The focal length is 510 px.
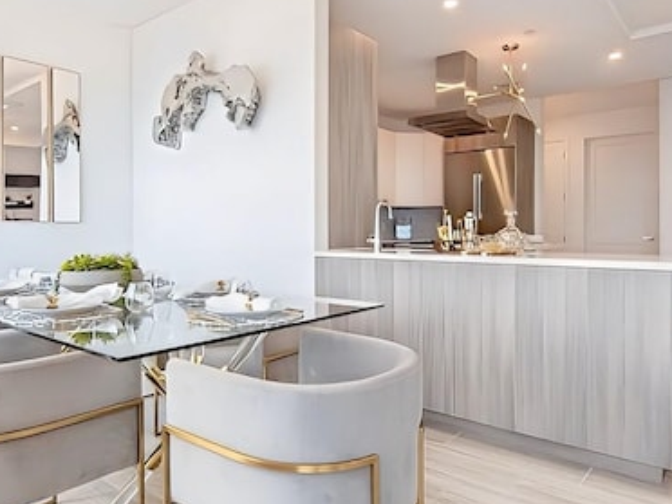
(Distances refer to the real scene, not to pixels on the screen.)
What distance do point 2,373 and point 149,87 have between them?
341cm

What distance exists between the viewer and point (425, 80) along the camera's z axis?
5809 mm

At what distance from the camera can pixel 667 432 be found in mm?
2108

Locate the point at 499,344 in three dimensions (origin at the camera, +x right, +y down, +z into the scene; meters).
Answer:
(0.78, 0.44, 2.48)

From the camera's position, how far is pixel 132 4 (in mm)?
3791

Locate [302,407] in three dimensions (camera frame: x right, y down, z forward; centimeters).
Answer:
(-7, 34, 112)

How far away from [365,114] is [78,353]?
2.76 meters

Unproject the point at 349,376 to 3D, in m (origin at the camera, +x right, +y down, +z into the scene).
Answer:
(0.04, 0.38, 1.59)

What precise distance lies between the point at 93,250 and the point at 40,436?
10.0ft

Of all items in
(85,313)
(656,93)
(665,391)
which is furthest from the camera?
(656,93)

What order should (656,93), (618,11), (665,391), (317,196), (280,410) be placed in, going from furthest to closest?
(656,93)
(618,11)
(317,196)
(665,391)
(280,410)

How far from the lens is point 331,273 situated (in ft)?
9.82

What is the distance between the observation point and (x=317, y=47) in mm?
2946

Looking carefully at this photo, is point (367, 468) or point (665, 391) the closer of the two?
point (367, 468)

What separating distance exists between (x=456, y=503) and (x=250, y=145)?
7.72 ft

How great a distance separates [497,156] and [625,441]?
462cm

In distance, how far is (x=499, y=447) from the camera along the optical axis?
2.55 m

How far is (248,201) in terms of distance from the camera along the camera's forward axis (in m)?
3.36

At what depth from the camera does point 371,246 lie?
3433mm

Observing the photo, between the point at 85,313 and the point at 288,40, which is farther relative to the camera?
the point at 288,40

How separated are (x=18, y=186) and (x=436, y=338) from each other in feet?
10.4

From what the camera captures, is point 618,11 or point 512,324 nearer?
point 512,324

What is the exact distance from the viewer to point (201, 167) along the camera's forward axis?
145 inches
